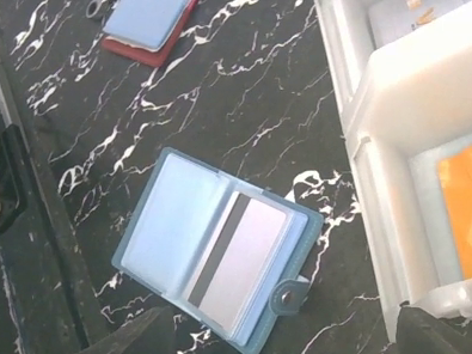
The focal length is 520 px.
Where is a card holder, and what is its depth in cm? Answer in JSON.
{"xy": [218, 240], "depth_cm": 36.6}
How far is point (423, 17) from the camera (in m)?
0.32
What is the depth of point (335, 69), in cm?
31.9
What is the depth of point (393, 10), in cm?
33.8
